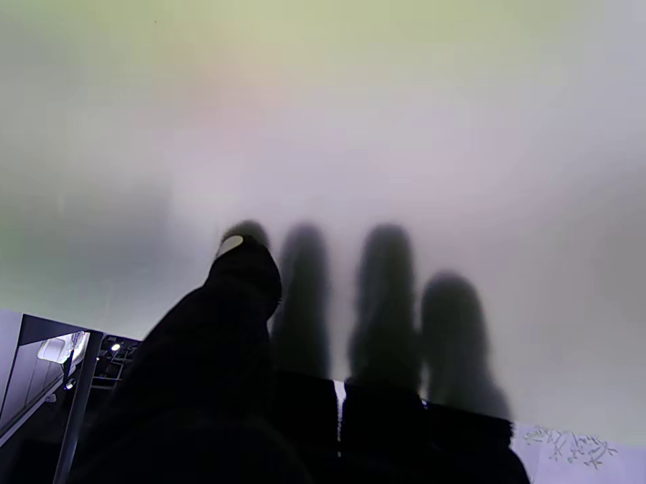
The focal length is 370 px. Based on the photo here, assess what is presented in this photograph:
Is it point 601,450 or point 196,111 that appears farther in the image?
point 601,450

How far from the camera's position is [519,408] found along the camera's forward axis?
0.124m

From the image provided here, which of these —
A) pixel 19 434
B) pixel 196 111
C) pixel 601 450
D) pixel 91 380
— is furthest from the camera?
pixel 19 434

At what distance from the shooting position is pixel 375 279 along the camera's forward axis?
0.397 ft

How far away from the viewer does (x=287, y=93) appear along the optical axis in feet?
0.359

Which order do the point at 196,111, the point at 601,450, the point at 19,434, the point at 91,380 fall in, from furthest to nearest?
the point at 19,434, the point at 91,380, the point at 601,450, the point at 196,111

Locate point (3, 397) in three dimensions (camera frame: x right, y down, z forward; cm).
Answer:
(-361.9, 176.2, 379.9)

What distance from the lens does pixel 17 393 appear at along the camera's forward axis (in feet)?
13.060

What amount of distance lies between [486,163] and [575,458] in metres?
0.533

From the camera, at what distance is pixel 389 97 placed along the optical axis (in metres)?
0.110

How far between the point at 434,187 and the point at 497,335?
0.052 meters

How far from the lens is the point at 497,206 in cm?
11.5

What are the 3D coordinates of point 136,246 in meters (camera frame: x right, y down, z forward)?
(-0.061, 0.001, 0.116)

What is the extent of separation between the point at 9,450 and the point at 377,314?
5.572 metres

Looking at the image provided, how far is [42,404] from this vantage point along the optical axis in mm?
4232

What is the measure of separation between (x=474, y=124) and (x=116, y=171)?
109mm

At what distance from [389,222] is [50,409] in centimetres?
573.8

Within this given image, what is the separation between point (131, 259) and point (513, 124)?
123 millimetres

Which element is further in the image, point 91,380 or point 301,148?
point 91,380

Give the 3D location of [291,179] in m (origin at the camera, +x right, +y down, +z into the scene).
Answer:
(-0.010, -0.019, 0.115)

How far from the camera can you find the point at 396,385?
0.124 meters

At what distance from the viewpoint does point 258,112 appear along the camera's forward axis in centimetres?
11.1
